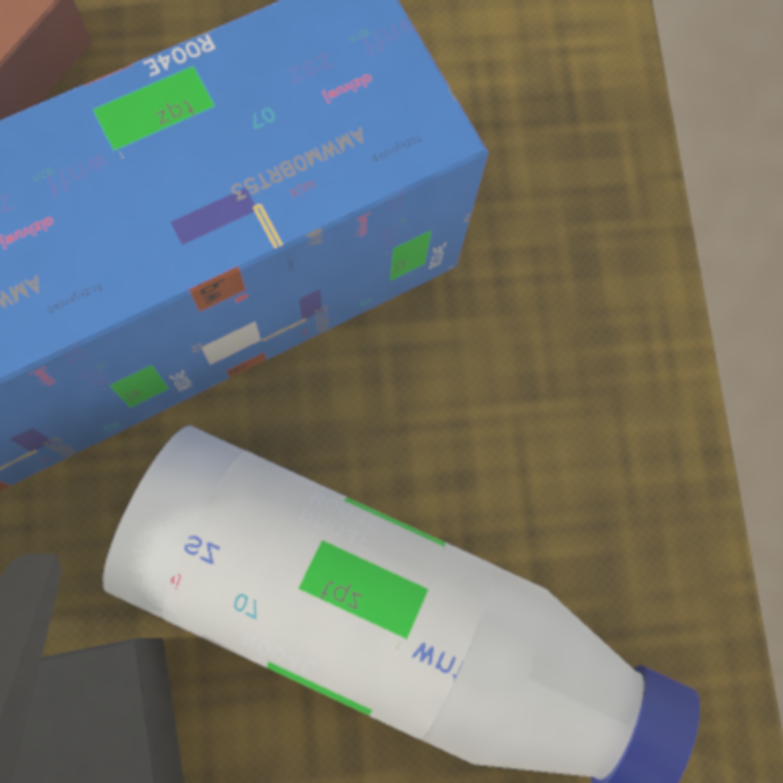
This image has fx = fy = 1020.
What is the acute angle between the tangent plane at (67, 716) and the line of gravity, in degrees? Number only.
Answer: 90
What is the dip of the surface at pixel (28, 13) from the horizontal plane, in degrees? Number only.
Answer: 1
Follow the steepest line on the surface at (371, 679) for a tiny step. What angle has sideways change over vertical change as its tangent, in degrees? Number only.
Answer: 50
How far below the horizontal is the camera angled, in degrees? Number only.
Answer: 76
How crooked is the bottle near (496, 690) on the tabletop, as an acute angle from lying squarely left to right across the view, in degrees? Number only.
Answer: 25
